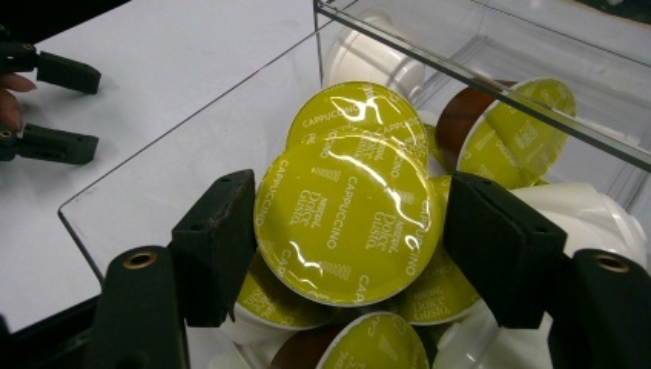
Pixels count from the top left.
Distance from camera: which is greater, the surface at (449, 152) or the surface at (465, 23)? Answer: The surface at (465, 23)
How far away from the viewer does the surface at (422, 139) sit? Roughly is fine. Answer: 12cm
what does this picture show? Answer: a black two-fingered gripper is over a clear plastic container of coffee pods with yellow-green foil lids, with part of another gripper at the left edge.
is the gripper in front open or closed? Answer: it's open, with its two fingers spread apart on either side of a pod.
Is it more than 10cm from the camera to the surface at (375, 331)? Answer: No
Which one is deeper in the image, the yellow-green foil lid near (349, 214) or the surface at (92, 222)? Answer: The surface at (92, 222)
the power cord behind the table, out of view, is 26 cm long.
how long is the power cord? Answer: the power cord is 26 cm long.
